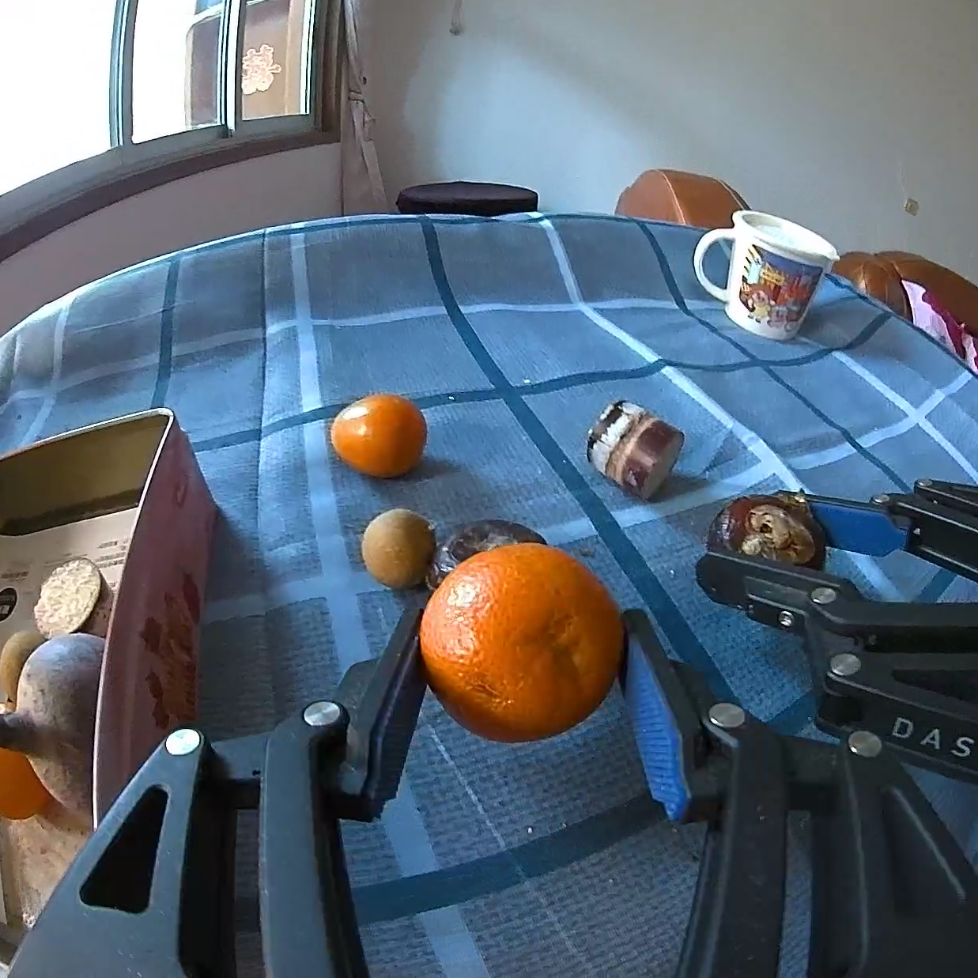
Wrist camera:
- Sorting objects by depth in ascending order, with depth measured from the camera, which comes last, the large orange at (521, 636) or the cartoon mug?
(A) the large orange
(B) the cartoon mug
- B
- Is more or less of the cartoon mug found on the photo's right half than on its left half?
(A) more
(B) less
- A
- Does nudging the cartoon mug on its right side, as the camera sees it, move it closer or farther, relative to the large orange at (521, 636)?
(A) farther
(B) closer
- B
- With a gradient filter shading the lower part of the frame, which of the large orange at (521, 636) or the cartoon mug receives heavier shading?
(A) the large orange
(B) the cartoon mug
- A
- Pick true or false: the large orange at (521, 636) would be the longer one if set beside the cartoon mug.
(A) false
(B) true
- A
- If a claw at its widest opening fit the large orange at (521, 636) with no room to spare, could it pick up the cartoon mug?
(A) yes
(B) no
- B
